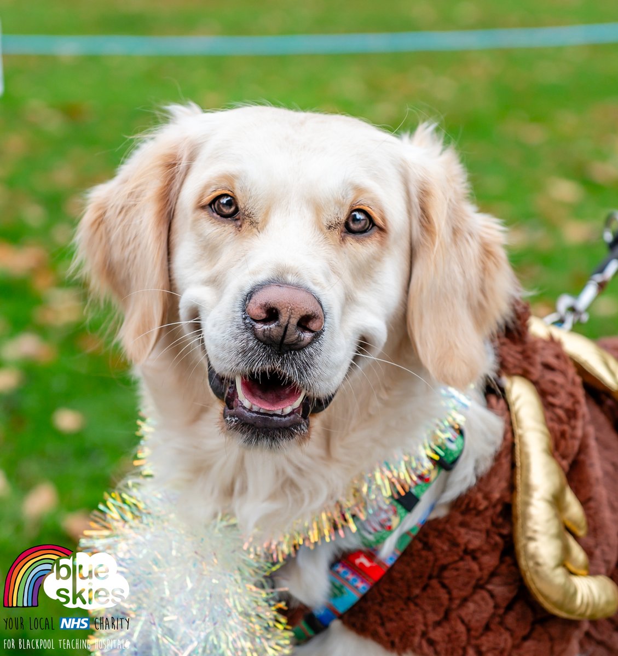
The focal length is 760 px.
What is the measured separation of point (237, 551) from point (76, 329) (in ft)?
8.54

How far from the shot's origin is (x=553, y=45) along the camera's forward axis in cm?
1067

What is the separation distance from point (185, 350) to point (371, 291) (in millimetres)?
578

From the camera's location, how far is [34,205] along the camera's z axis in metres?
5.72

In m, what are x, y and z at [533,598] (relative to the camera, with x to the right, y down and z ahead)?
(0.62, 0.75, 2.10)

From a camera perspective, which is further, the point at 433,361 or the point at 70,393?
the point at 70,393

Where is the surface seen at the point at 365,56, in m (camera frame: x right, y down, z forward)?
(0.76, -3.64, 10.17)

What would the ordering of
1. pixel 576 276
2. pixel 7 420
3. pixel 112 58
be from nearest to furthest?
pixel 7 420
pixel 576 276
pixel 112 58

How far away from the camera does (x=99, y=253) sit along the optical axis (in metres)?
2.41

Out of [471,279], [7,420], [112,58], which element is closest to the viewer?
[471,279]

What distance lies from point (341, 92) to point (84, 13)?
597 centimetres

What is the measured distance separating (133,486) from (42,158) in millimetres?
4685

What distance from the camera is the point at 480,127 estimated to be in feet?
24.8

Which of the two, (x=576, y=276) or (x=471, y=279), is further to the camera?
(x=576, y=276)

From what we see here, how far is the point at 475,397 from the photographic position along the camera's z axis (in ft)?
7.52

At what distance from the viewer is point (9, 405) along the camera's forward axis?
3.83m

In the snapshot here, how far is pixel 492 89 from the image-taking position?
880 cm

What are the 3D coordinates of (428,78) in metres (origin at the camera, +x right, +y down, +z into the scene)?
(1.44, -3.03, 9.20)

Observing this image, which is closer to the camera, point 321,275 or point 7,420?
point 321,275

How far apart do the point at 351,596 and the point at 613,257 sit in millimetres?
1736

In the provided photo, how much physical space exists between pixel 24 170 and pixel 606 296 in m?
4.62

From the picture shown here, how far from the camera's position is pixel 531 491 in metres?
2.03

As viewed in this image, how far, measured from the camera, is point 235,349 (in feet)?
6.13
